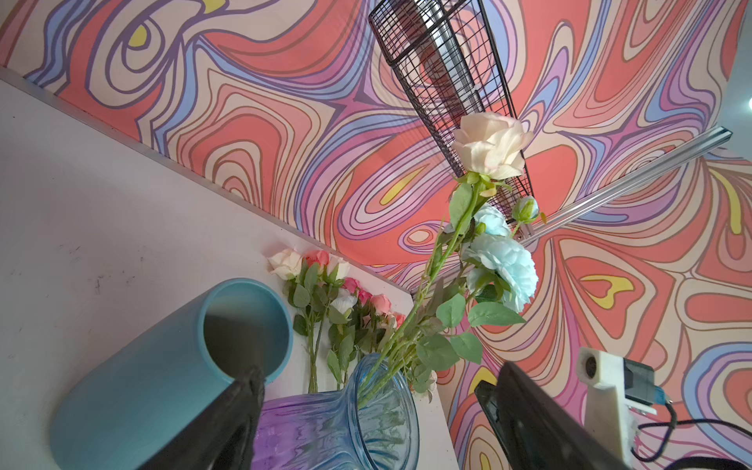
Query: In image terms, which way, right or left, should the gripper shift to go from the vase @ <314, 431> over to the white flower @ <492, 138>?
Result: right
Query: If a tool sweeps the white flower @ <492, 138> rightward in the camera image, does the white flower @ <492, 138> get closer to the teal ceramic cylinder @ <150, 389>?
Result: no
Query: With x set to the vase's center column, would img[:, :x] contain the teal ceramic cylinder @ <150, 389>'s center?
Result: yes
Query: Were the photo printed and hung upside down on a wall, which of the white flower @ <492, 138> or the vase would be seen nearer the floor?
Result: the white flower
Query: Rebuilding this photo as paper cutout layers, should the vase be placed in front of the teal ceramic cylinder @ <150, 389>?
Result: no
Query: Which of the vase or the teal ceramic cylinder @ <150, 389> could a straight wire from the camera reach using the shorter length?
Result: the teal ceramic cylinder
